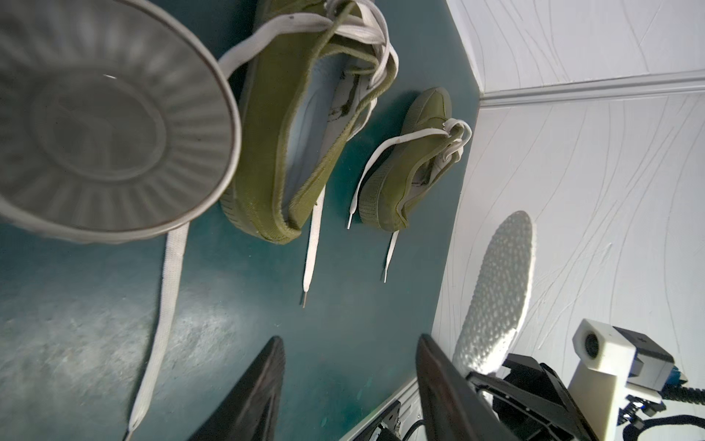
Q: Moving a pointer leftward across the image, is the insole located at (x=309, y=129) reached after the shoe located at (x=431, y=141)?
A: yes
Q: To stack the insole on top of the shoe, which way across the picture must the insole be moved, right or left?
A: right
